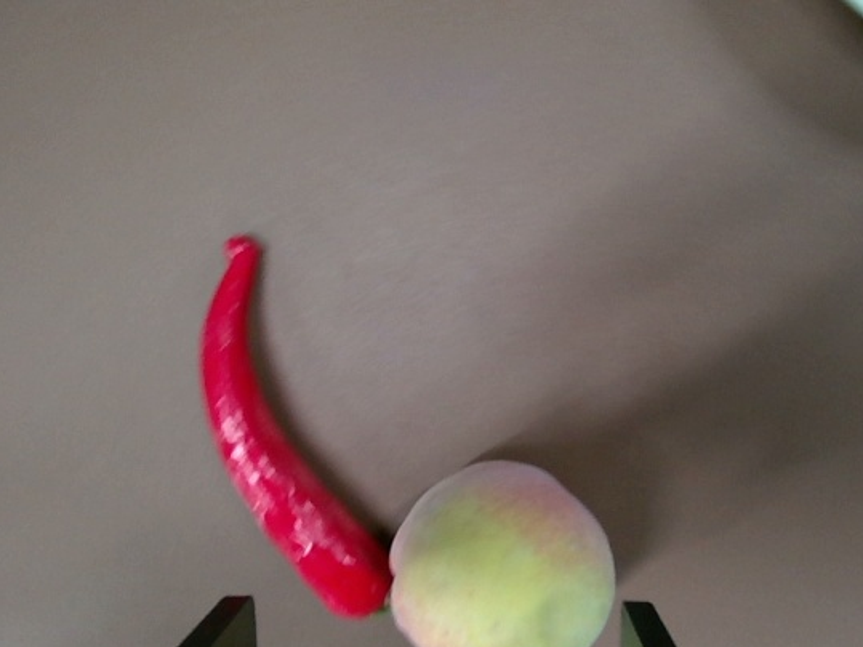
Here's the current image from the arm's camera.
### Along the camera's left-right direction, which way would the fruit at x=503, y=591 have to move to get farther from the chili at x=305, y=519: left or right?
right

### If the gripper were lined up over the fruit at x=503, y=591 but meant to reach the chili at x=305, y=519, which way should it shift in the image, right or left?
left

